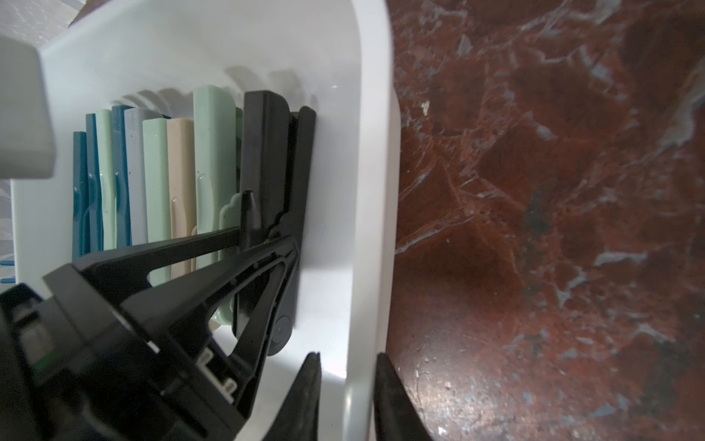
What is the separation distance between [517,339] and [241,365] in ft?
0.416

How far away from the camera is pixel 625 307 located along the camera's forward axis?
0.319 ft

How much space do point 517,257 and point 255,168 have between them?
133 millimetres

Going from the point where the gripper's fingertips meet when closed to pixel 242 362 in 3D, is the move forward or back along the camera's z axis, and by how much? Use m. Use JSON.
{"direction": "forward", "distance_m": 0.018}

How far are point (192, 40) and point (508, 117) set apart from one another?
0.543 feet

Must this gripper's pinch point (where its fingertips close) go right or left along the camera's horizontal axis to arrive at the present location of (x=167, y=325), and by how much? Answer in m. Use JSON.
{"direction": "left", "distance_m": 0.056}

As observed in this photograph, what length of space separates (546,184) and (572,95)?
34 mm

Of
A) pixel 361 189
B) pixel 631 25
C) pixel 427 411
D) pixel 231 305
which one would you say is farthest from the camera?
pixel 231 305

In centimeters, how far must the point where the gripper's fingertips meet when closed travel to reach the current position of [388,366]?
1.9

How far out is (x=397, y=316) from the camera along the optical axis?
0.460 feet

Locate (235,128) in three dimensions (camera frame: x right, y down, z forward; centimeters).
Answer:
(-6.9, -5.5, 15.6)

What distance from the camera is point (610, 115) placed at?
0.096 meters

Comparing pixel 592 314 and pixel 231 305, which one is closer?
pixel 592 314

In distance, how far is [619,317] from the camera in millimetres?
98

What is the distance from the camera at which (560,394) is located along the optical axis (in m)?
0.108

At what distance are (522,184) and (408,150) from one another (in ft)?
0.177

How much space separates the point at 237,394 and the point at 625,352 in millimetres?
156

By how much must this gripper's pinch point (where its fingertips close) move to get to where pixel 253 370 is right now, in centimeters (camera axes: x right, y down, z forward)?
(-4.1, 1.1, 1.5)

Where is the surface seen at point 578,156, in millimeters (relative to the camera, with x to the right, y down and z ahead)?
(96, -25, 101)

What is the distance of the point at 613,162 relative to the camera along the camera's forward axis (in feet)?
0.317

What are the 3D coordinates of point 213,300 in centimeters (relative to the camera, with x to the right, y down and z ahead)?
(-5.0, 2.8, 9.5)

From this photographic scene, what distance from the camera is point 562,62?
0.335ft

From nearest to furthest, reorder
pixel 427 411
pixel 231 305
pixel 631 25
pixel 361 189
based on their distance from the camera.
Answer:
pixel 361 189, pixel 631 25, pixel 427 411, pixel 231 305

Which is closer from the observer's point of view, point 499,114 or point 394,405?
point 394,405

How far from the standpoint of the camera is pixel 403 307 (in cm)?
13.8

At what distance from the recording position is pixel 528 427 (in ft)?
0.374

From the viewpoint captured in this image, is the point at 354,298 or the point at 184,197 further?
the point at 184,197
